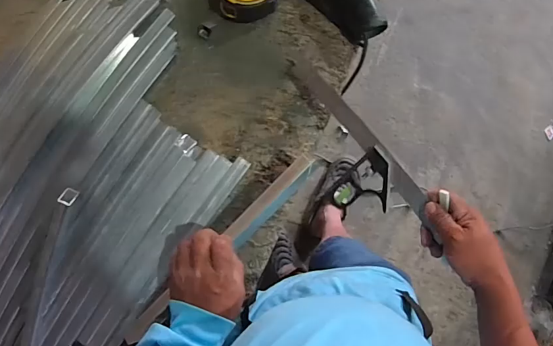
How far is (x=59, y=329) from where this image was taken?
49.7cm

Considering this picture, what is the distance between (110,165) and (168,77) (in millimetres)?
150

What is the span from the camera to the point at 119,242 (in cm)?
51.6

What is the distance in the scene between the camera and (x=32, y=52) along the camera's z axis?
0.517 meters

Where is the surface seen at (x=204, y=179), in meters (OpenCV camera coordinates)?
(-0.095, 0.008, 0.536)

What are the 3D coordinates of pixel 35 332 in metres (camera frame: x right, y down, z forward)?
(-0.360, 0.234, 0.493)

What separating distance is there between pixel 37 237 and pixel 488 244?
1.921ft

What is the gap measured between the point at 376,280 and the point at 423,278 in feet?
2.926

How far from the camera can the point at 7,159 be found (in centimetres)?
49.4

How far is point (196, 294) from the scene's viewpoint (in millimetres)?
436

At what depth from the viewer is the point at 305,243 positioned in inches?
48.99

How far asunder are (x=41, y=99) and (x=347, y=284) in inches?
20.10

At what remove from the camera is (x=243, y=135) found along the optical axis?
56.3 centimetres

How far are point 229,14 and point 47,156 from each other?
1.070 feet

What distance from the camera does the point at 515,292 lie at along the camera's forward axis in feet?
1.267

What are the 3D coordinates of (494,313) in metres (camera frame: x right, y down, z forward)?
(0.247, 0.152, 0.386)

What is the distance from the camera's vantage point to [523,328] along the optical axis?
0.367m
